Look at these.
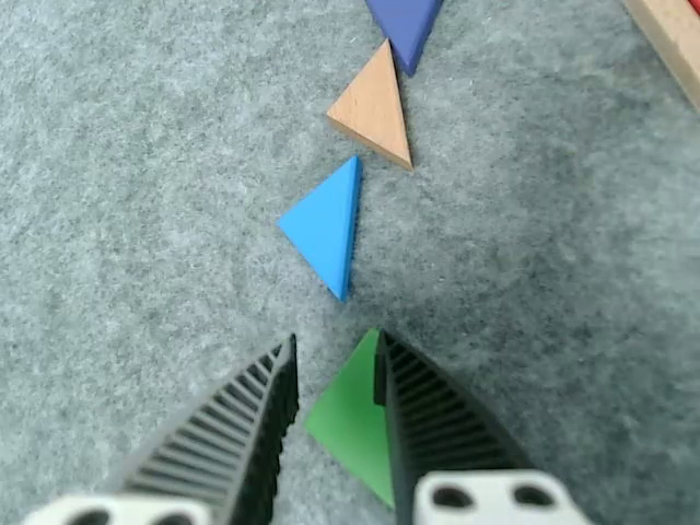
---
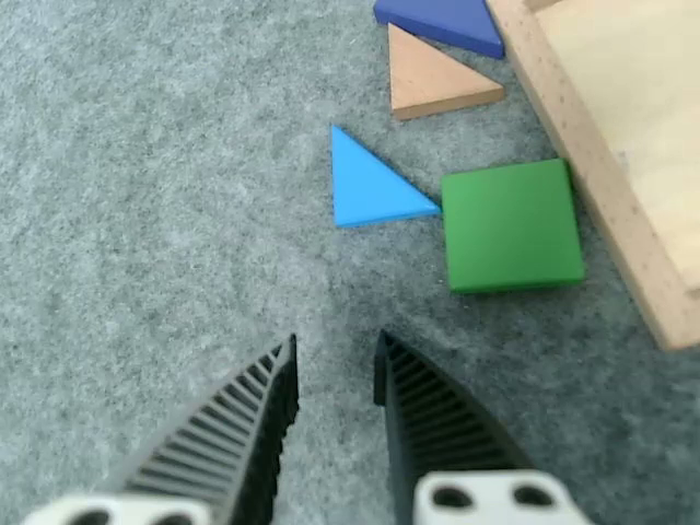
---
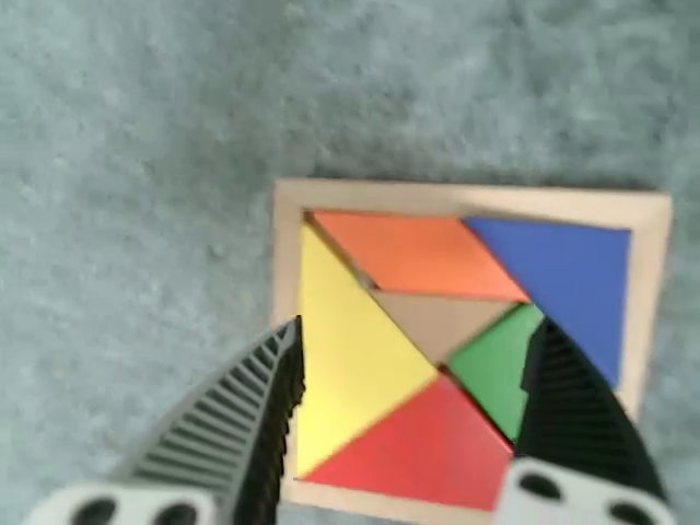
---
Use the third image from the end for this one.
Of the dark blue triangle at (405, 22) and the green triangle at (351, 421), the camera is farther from the dark blue triangle.
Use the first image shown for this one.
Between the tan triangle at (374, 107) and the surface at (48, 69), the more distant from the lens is the surface at (48, 69).
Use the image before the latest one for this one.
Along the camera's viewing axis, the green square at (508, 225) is 12.7 cm out.
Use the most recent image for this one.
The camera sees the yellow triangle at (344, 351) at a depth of 17.2 cm.
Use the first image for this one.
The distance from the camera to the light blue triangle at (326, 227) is 16.1 cm.
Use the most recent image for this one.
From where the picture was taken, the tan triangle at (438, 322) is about 16.3 cm away.
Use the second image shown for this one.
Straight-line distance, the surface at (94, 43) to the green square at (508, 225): 17.1 cm.
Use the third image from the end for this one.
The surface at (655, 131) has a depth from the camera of 14.1 cm.
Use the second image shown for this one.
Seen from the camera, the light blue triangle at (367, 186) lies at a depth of 14.3 cm.
